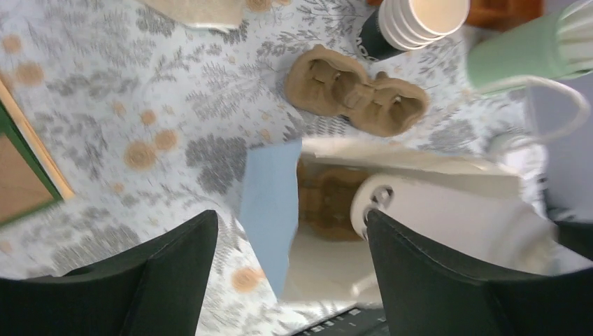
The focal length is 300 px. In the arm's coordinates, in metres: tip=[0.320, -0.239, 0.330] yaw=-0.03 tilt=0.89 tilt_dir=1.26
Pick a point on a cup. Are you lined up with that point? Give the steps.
Cup: at (435, 17)
Where the gripper would land if lowered vertically: (227, 176)
Offset right in the picture ≈ 0.227 m
Offset up in the picture ≈ 0.195 m
Picture right, in the arm's axes = (cos(yaw), sin(yaw)) = (cos(-0.03), sin(-0.03)) = (1.000, -0.030)
Picture up, in the arm's axes = (-sin(yaw), cos(yaw)) = (0.030, 1.000)
Move = offset right * picture right + offset up * picture up = 0.227 * (1.000, -0.030) + 0.195 * (0.030, 1.000) = (0.233, 0.188) m
New position = tip + move = (0.320, -0.239) + (0.233, 0.188) = (0.553, -0.051) m
Length of the move = sqrt(0.233^2 + 0.188^2) = 0.299 m
Lined up (within 0.02 m)? 0.299 >= 0.02, so no
